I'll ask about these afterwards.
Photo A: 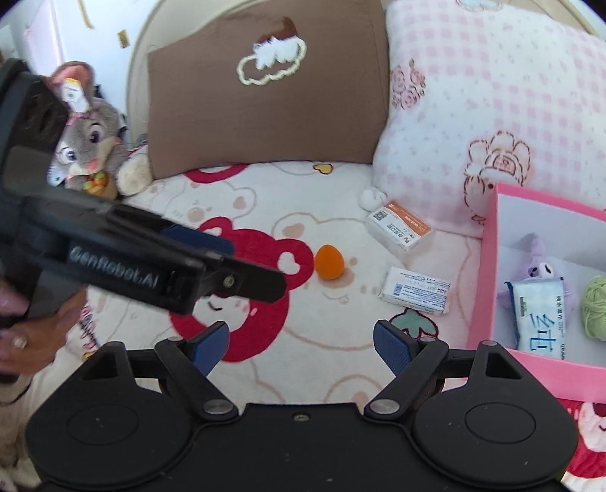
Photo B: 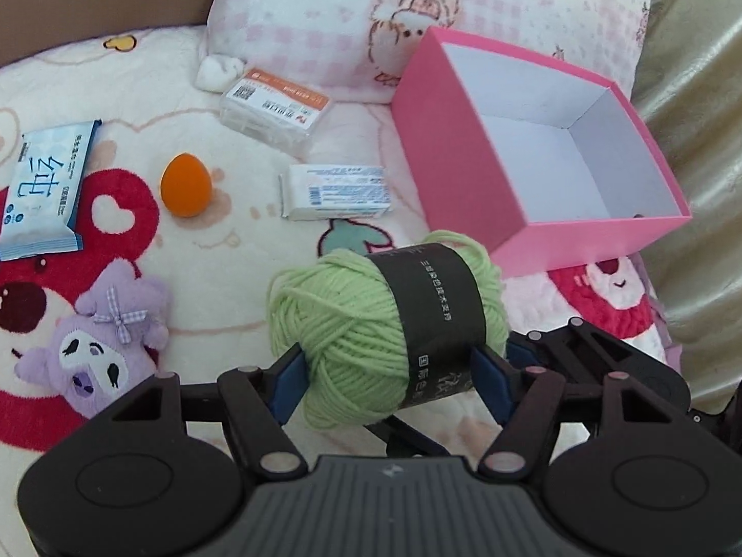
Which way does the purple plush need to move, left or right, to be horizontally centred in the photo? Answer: Right
